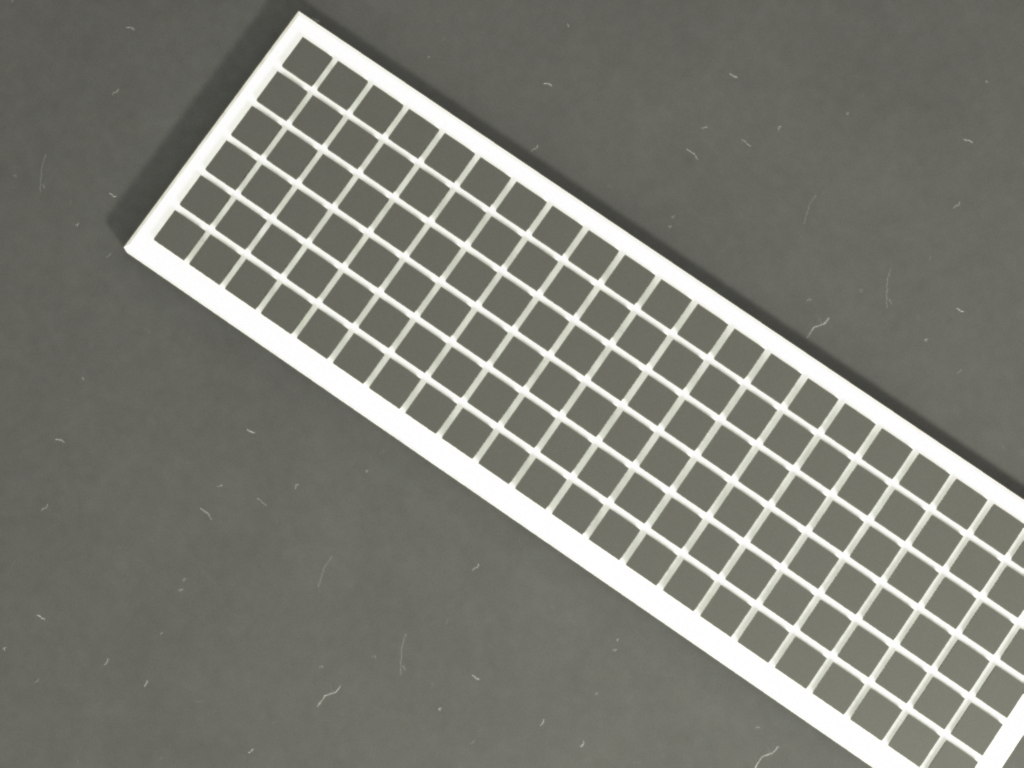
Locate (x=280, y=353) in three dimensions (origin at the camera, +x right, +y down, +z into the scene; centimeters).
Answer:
(-10.0, -1.3, 114.9)

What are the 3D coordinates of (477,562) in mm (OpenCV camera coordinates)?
(-15, 77, 1146)

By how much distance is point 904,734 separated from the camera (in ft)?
3.664

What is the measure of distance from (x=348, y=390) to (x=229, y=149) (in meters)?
0.118

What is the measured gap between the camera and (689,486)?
1135mm

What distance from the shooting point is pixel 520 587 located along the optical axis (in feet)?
3.754

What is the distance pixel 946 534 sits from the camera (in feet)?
3.714

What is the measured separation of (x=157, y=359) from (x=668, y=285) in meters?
0.224

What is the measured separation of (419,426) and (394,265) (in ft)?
0.233

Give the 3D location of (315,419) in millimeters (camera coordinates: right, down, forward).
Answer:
(-85, 15, 1157)

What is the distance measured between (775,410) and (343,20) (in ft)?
0.852

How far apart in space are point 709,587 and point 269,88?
0.947ft

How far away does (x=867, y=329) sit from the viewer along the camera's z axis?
116.5 cm

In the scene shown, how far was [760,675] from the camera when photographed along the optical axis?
3.688ft

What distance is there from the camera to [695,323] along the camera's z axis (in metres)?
1.148

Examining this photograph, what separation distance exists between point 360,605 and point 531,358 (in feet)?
0.422

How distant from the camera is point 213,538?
3.764 ft

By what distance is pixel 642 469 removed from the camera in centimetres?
113.8
